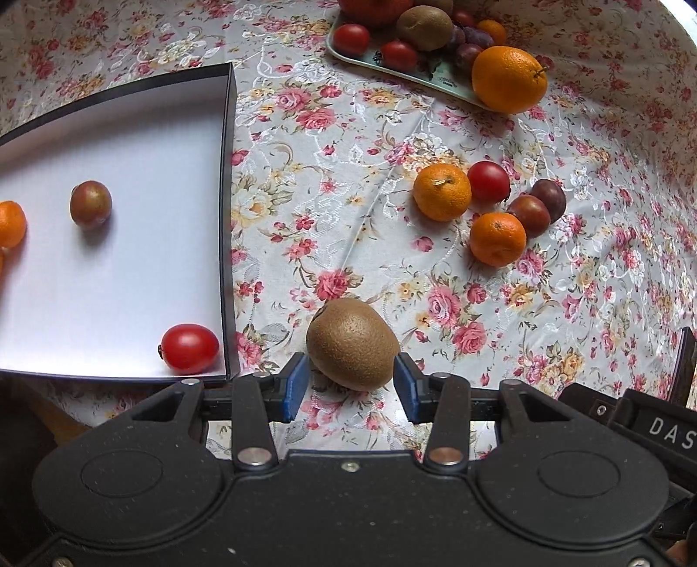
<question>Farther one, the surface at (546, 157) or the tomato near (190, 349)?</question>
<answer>surface at (546, 157)</answer>
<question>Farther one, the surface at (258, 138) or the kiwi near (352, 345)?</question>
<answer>surface at (258, 138)</answer>
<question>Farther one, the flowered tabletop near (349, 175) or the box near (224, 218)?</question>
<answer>flowered tabletop</answer>
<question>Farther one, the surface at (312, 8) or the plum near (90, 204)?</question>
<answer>surface at (312, 8)</answer>
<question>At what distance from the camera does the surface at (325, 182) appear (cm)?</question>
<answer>22.2</answer>
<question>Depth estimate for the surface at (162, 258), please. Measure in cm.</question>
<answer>19.3</answer>
